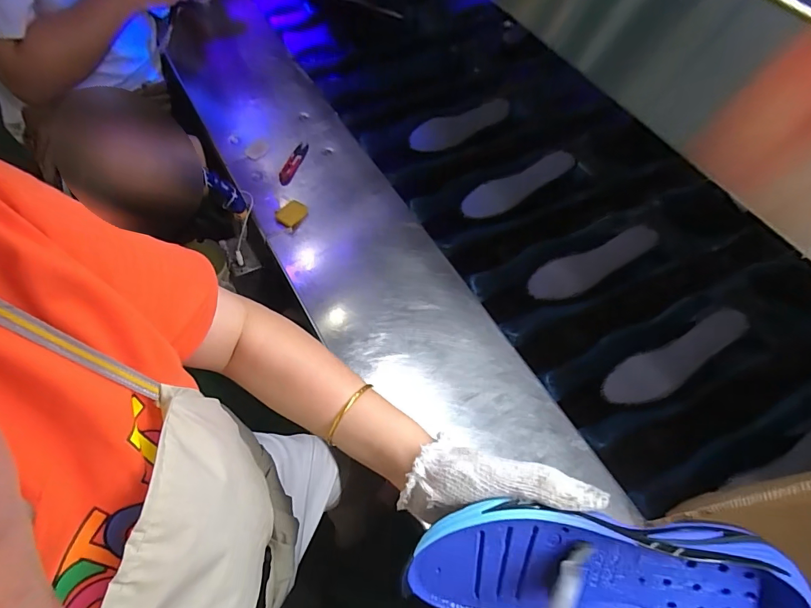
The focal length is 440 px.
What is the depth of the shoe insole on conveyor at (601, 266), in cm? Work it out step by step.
Edge pixels: (528, 292), (658, 238)
True size ≈ 22.4 cm
Apparent size = √((658 − 528)² + (292 − 238)²) = 141 px
Depth = focal length × true size / apparent size = 440 × 22.4 / 141 = 69.9 cm
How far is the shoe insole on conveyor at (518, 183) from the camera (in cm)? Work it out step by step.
Edge pixels: (461, 212), (574, 161)
True size ≈ 21.8 cm
Apparent size = √((574 − 461)² + (212 − 161)²) = 124 px
Depth = focal length × true size / apparent size = 440 × 21.8 / 124 = 77.4 cm
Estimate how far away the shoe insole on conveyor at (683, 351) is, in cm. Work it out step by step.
Edge pixels: (605, 399), (749, 323)
True size ≈ 22.4 cm
Apparent size = √((749 − 605)² + (399 − 323)²) = 163 px
Depth = focal length × true size / apparent size = 440 × 22.4 / 163 = 60.5 cm
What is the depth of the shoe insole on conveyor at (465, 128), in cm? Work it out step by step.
Edge pixels: (409, 143), (509, 112)
True size ≈ 20.2 cm
Apparent size = √((509 − 409)² + (143 − 112)²) = 105 px
Depth = focal length × true size / apparent size = 440 × 20.2 / 105 = 84.6 cm
